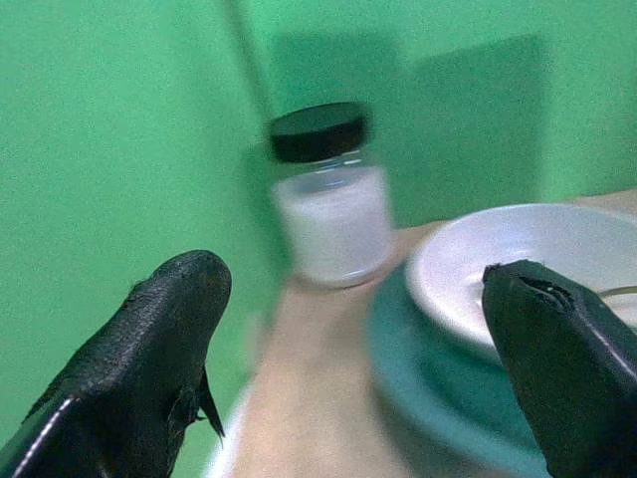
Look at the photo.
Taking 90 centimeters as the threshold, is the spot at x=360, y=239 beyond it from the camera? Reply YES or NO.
NO

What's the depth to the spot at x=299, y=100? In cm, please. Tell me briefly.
The depth is 42.6 centimeters.

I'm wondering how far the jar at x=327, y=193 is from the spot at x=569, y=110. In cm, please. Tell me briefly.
They're about 26.1 centimeters apart.

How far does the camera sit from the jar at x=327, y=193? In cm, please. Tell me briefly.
Close to 36.4 centimeters.

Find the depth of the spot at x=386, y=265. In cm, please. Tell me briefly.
I'd say 42.2 centimeters.

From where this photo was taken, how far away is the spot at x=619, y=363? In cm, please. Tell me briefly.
Somewhere near 6.1 centimeters.

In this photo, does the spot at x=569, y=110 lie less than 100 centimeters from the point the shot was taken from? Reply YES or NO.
YES

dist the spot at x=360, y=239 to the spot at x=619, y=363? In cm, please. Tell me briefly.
That's roughly 32.7 centimeters.

